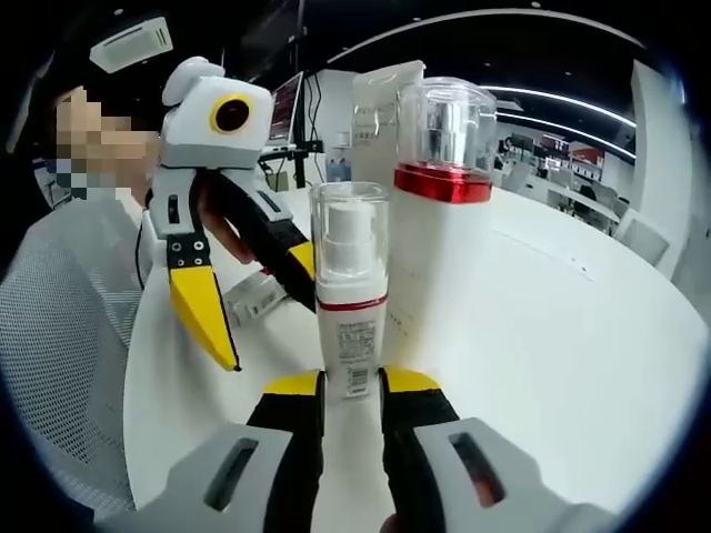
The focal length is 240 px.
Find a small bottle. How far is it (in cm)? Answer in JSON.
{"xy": [349, 211], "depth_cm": 6.9}
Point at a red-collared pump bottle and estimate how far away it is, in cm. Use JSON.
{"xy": [440, 197], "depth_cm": 7.9}
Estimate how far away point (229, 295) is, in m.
0.178
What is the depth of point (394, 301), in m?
0.120
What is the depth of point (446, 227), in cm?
8.2
